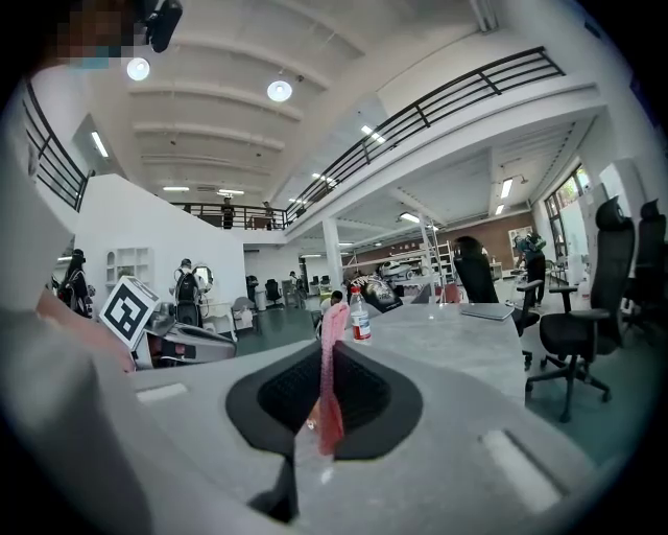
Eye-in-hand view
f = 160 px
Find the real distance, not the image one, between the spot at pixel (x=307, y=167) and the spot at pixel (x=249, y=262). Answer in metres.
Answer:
~3.52 m
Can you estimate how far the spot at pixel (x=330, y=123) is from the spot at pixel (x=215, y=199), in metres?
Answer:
~4.79 m
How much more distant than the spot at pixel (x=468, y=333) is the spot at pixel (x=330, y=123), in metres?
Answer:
~2.73 m
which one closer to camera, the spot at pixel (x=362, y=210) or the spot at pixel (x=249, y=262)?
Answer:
the spot at pixel (x=362, y=210)
